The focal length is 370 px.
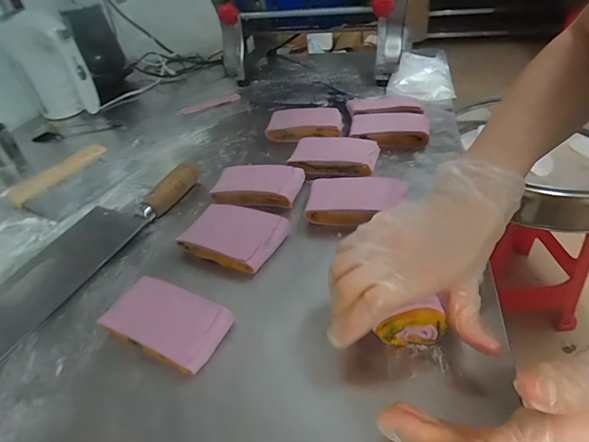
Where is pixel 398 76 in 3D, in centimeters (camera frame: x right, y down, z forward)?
(18.8, -26.2, 67.8)

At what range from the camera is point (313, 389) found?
299 mm

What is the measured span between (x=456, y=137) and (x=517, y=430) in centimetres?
44.4

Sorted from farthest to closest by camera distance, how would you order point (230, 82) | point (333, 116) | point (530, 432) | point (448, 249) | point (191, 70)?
point (191, 70), point (230, 82), point (333, 116), point (448, 249), point (530, 432)

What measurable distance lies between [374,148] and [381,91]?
0.242m

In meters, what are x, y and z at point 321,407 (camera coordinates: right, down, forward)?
(0.021, 0.145, 0.290)

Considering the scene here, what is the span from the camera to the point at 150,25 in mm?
849

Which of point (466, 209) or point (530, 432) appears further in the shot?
point (466, 209)

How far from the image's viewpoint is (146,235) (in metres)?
0.435

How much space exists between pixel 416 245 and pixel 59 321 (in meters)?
0.326

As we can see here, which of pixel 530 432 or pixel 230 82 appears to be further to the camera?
pixel 230 82

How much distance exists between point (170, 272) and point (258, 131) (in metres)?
0.299

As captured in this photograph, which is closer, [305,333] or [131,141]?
[305,333]

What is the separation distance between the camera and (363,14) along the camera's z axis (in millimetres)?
768

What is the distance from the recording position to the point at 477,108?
1.139 m

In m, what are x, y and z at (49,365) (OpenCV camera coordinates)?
(-0.206, 0.121, 0.314)

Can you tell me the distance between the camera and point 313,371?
30.8 cm

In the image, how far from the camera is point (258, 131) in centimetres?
60.6

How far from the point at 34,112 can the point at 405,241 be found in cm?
78.3

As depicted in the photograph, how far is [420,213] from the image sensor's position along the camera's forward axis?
0.941ft

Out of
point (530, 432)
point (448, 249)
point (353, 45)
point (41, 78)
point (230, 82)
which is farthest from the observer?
point (353, 45)

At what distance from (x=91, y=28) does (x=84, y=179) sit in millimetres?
394

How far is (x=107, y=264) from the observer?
1.302 feet
